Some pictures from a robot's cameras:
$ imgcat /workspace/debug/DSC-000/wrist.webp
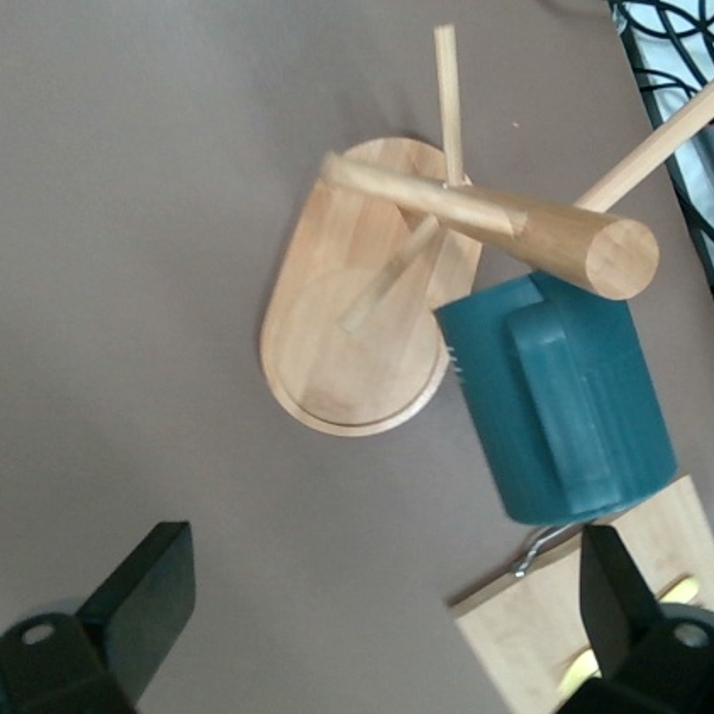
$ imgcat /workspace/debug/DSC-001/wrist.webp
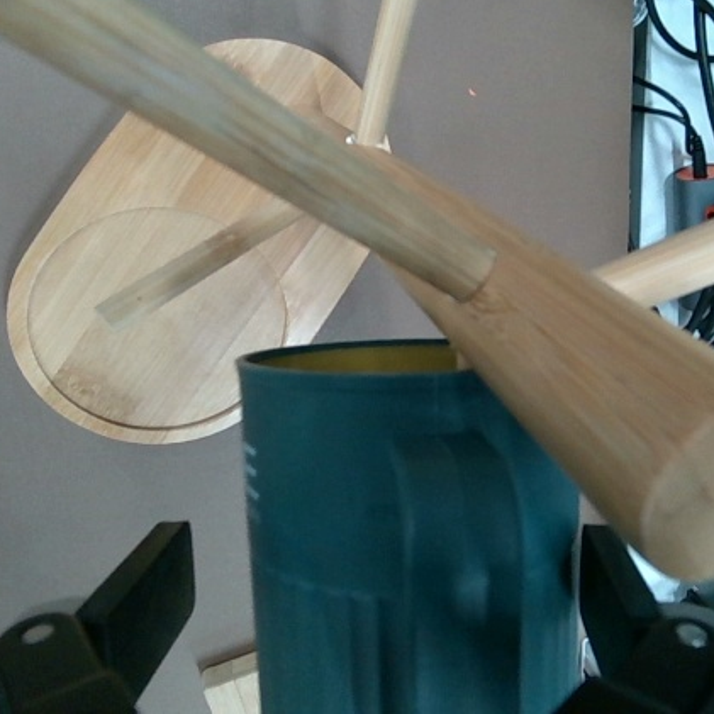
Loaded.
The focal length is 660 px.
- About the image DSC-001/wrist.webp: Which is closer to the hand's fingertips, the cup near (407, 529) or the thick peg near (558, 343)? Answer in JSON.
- {"value": "cup"}
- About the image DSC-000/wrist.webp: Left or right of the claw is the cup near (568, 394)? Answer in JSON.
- {"value": "right"}
